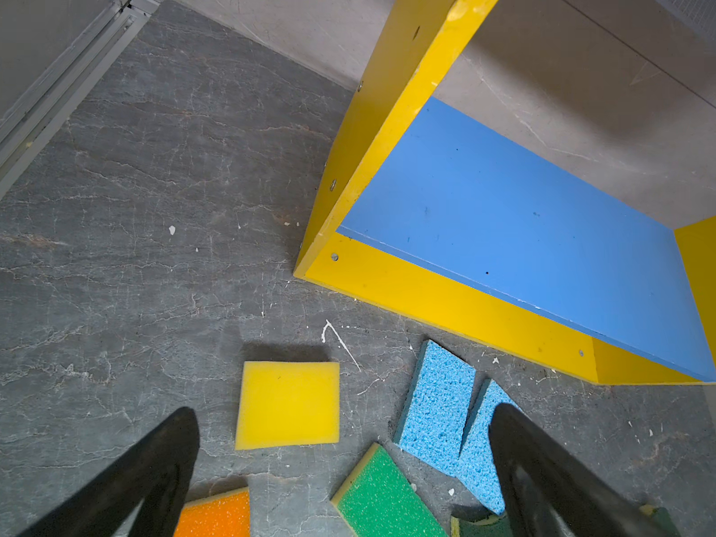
Moving the light blue sponge seen at <433, 416> horizontally to reach the yellow foam sponge seen at <290, 392>: right or left?
=> left
For grasp planning: is the width of the yellow foam sponge seen at <290, 392> less than 0.04 metres? (Y/N)
=> N.
To bring the bright green sponge seen at <377, 502> over to the light blue sponge seen at <433, 416>, does the robot need to move it down or up in the image?
=> up
